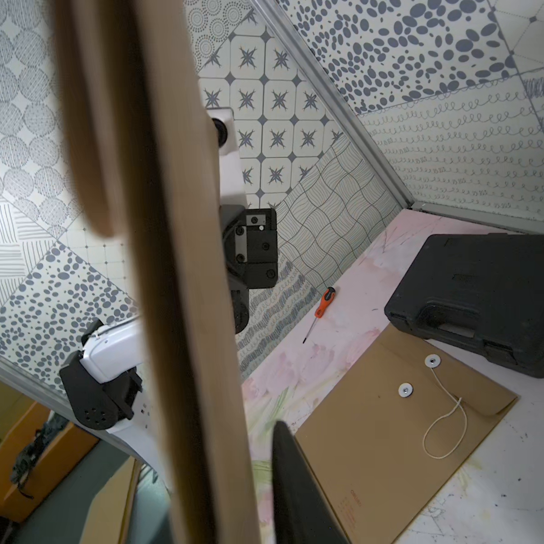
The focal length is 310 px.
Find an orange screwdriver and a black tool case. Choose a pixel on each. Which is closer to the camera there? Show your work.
Orange screwdriver: pixel (330, 291), depth ≈ 80.0 cm
Black tool case: pixel (490, 293), depth ≈ 44.7 cm
Depths: 44.7 < 80.0
Answer: black tool case
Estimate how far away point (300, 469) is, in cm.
7.3
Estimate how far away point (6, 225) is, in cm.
68.7
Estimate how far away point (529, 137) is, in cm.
44.0
